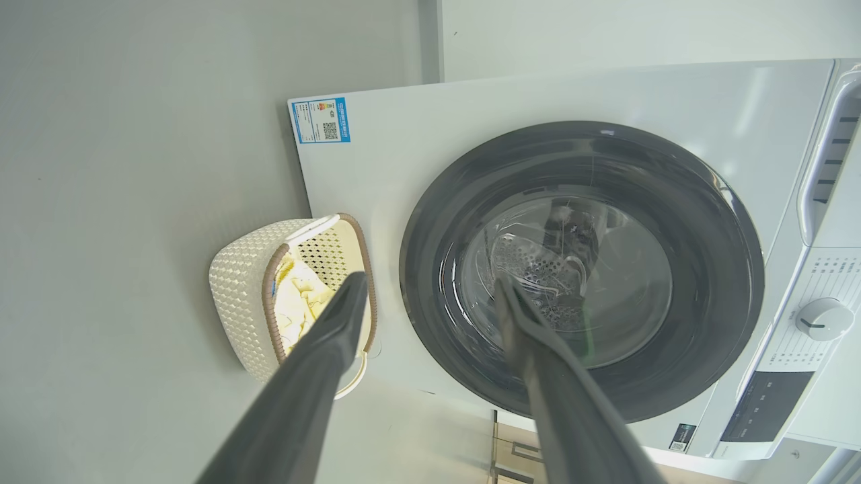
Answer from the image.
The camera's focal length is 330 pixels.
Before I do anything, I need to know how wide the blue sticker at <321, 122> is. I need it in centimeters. 6 centimeters
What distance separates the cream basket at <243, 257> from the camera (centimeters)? 41 centimeters
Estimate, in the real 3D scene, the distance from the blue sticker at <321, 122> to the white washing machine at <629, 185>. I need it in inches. 17 inches
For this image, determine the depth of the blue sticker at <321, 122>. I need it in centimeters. 49 centimeters
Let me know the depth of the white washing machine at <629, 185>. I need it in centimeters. 39 centimeters
